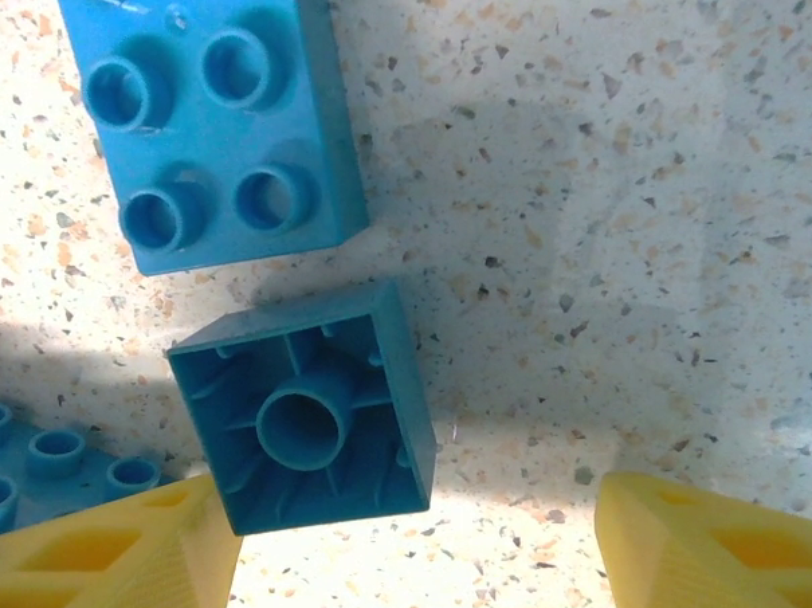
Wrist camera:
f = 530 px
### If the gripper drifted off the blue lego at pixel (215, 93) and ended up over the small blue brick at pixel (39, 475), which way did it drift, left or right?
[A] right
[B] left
B

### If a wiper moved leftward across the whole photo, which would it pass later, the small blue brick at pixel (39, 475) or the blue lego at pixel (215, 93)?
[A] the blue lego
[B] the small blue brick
B

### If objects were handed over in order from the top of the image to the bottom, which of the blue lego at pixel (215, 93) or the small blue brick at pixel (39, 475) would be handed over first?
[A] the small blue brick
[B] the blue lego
B

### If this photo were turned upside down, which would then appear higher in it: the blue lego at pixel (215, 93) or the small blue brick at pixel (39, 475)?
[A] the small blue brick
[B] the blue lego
A

